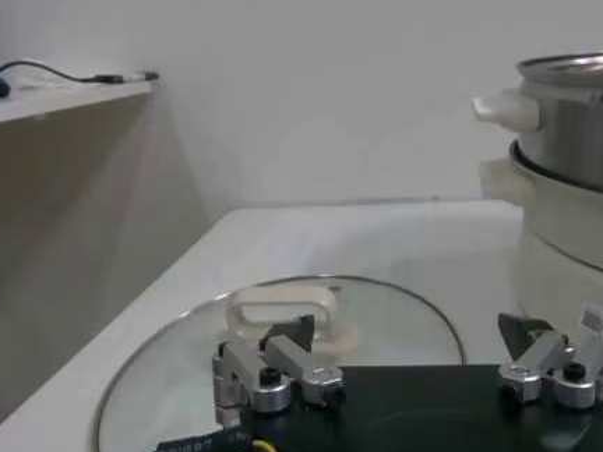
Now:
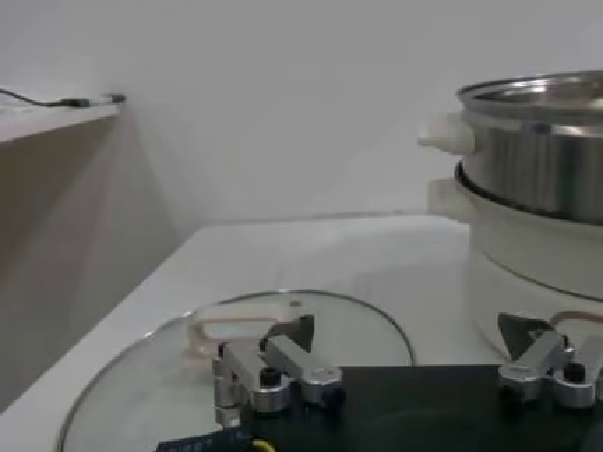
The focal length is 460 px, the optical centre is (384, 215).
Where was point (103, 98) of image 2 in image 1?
[137, 75]
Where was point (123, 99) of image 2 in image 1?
[156, 77]
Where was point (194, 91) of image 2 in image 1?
[228, 68]
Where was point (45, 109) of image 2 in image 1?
[79, 85]
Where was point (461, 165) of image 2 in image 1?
[517, 144]
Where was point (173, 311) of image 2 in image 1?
[206, 294]
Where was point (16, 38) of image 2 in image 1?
[51, 13]
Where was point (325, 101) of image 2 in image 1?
[362, 80]
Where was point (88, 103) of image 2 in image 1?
[121, 80]
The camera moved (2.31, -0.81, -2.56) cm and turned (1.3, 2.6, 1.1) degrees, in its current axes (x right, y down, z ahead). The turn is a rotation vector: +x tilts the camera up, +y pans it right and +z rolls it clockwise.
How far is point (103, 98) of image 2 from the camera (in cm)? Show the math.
Match in image 1: (137, 75)
Lens distortion: small
With the camera's turn undone = (137, 75) rotated by (-1.3, -2.6, -1.1) degrees = (109, 88)
Shift in y = 88 − 98 = -10 px
Pixels from centre = 88 − 215 = -127 px
Depth = (focal length × move down − pixels from centre × move ahead) / shift = (460 × (-0.81) − (-127) × (-2.56)) / (-10) = (-372.6 − 325.12) / (-10) = -697.72 / (-10) = 69.8 cm
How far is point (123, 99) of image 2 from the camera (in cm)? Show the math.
Match in image 1: (156, 77)
Lens distortion: small
With the camera's turn undone = (156, 77) rotated by (-1.3, -2.6, -1.1) degrees = (128, 90)
Shift in y = 90 − 99 = -9 px, too small to triangulate
Depth ≈ 69.8 cm
